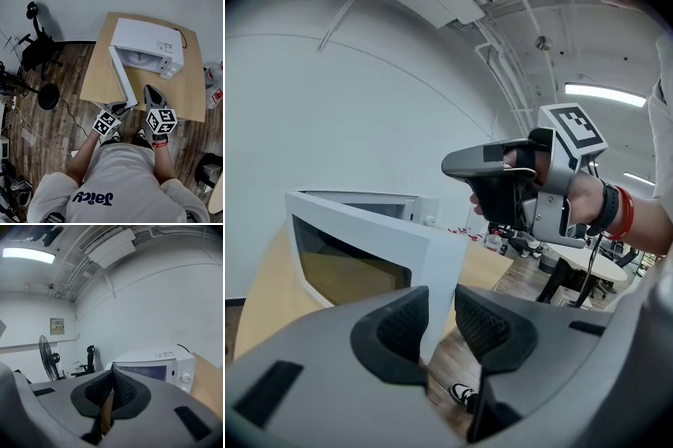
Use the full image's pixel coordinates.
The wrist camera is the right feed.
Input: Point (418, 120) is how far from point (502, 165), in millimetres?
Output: 1517
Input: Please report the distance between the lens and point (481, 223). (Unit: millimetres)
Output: 2426
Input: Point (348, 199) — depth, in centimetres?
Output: 29.1
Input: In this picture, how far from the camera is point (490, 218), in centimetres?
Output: 17.3
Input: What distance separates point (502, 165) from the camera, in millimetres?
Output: 118
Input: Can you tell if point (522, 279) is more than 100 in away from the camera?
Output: Nope.
